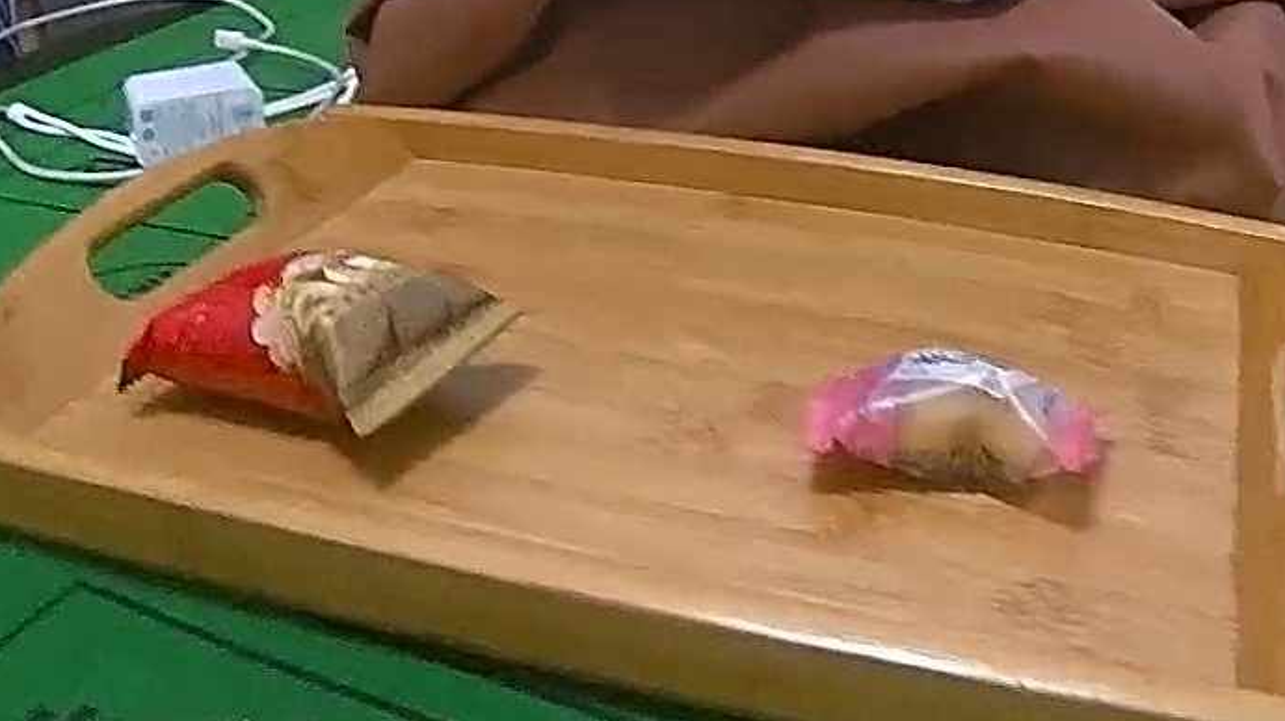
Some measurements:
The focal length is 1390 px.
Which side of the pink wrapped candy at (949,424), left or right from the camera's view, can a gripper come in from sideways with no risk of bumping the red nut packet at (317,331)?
Right

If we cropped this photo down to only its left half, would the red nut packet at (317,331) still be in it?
Yes

